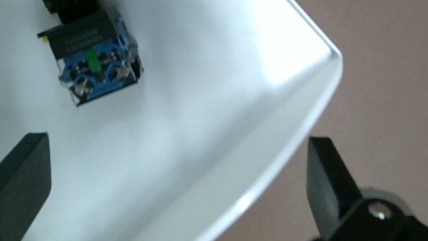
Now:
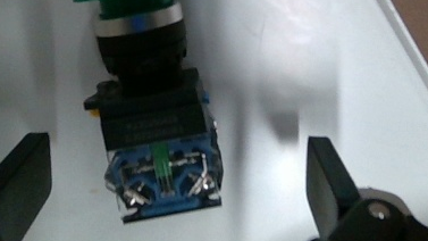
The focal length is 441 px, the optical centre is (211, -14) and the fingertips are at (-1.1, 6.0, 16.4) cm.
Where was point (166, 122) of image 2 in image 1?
[90, 34]
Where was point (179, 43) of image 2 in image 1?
out of view
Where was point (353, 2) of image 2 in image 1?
out of view
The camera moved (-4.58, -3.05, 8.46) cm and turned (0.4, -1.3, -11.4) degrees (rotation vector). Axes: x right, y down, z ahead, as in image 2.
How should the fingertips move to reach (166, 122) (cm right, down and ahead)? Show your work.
In image 1: (90, 34)
Lens distortion: small
With the camera's turn undone = (90, 34) rotated by (-0.4, 1.3, 11.4) degrees = (93, 13)
Disparity in y = 13 − 122 = -109 px
Pixels from centre = 13 − (-14) = 27 px
Depth = (focal length × move down − pixels from centre × move ahead) ÷ disparity = (441 × (-3.05) − 27 × 8.46) ÷ (-109) = (-1345.05 − 228.42) ÷ (-109) = -1573.47 ÷ (-109) = 14.4 cm
Right of the camera = (x − centre x) × depth ÷ focal length = (166 − 211) × 14.4 ÷ 441 = -1.5 cm
Down from the camera = (y − centre y) × depth ÷ focal length = (122 − (-14)) × 14.4 ÷ 441 = 4.4 cm
Offset = (right, down, depth) − fingertips = (-1.5, 4.4, 14.4) − (-1.1, 6.0, 16.4) = (-0.4, -1.6, -2.0) cm
Would closing now pinch that exact spot? maybe
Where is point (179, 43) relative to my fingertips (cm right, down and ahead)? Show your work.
In image 1: out of view, so can't triangulate
Depth by eye ≈ 14.6 cm
Right of the camera = (x − centre x) × depth ÷ focal length = (179 − 211) × 14.6 ÷ 441 = -1.1 cm
Down from the camera = (y − centre y) × depth ÷ focal length = (43 − (-14)) × 14.6 ÷ 441 = 1.9 cm
Offset = (right, down, depth) − fingertips = (-1.1, 1.9, 14.6) − (-1.1, 6.0, 16.4) = (0.0, -4.1, -1.8) cm
Would closing now pinch that exact spot? no
